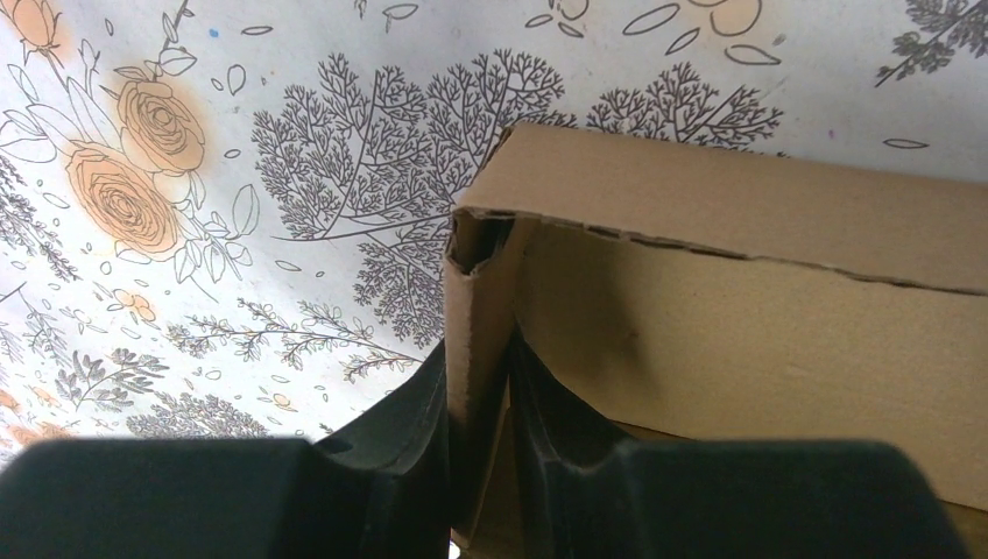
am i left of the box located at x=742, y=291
Yep.
